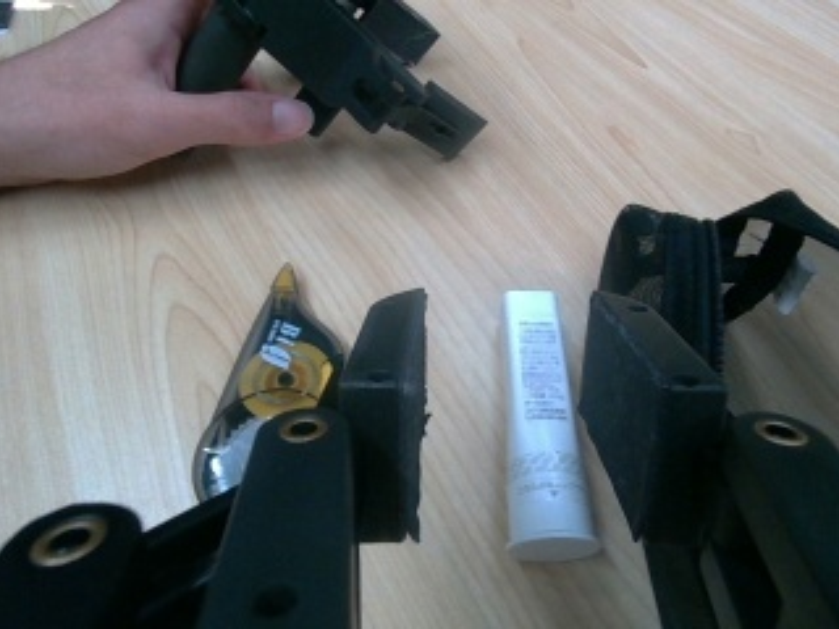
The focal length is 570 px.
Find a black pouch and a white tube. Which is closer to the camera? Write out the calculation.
Black pouch: pixel (735, 268), depth: about 20.0 cm
White tube: pixel (544, 425), depth: about 17.5 cm
Compare the depths: 17.5 < 20.0
Closer to the camera: white tube
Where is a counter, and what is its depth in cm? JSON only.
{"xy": [64, 342], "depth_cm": 21.3}
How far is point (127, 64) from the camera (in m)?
0.223
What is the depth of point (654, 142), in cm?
28.8
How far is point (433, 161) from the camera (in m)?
0.276
